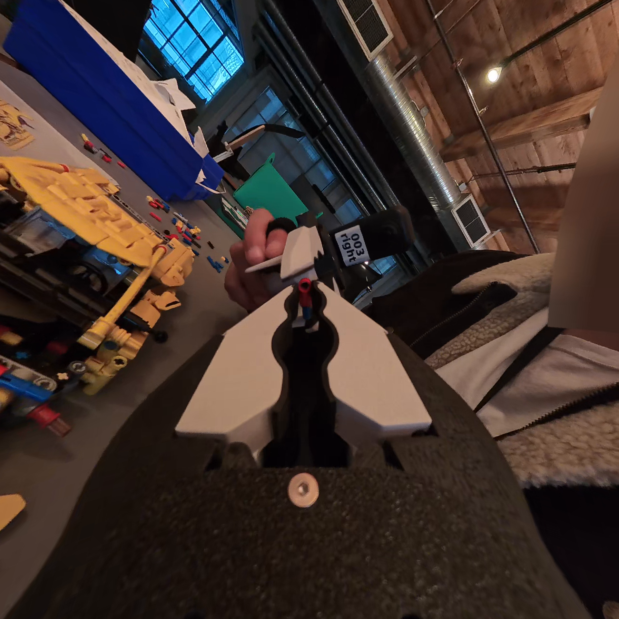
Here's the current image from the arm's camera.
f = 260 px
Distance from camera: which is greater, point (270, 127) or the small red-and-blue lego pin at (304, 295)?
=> point (270, 127)
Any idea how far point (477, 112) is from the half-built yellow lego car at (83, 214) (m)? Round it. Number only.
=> 3.46
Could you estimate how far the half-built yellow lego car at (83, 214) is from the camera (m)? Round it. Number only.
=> 0.13
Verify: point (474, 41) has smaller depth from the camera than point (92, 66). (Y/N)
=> N
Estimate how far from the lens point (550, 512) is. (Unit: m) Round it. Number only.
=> 0.16
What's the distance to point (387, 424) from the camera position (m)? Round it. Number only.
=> 0.07
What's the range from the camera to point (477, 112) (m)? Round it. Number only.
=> 2.49
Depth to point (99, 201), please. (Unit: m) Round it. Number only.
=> 0.15
